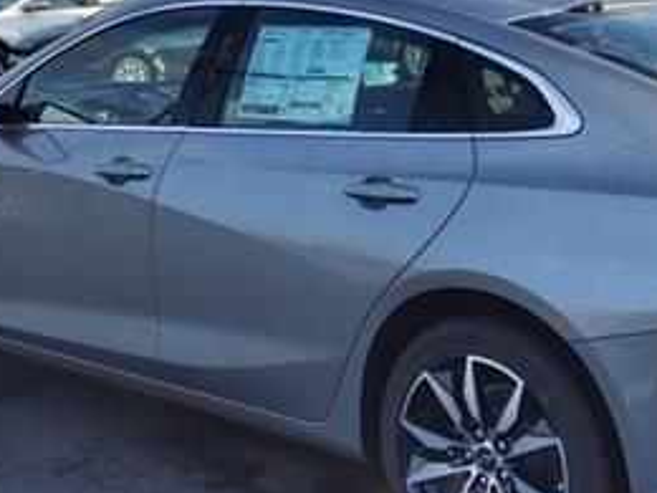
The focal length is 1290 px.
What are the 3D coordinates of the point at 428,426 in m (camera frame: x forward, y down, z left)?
(3.51, 0.48, -0.27)

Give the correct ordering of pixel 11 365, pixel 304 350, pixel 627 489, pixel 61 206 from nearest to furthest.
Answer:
pixel 627 489, pixel 304 350, pixel 61 206, pixel 11 365

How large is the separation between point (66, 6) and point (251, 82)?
16.0m

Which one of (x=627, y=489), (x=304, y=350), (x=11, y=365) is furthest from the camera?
(x=11, y=365)

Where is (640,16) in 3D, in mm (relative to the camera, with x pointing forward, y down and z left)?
(3857, -703, -957)

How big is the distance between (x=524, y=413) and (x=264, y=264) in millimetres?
925

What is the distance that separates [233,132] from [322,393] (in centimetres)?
85

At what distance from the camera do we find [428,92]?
141 inches

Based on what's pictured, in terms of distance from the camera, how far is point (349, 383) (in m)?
3.67

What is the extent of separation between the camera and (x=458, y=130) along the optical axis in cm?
345

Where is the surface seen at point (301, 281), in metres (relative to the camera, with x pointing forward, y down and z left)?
(3.70, 0.10, 0.07)

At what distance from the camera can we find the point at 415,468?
3559mm

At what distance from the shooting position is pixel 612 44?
3530mm

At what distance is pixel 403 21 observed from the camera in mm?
3708

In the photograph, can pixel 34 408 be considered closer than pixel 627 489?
No

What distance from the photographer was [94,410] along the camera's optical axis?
200 inches

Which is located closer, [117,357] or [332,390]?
[332,390]

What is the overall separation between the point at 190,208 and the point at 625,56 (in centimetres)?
141

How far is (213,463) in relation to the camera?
4.50 meters

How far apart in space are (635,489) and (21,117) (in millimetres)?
2715

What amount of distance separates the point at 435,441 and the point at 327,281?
53 centimetres

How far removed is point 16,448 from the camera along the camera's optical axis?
15.5 ft
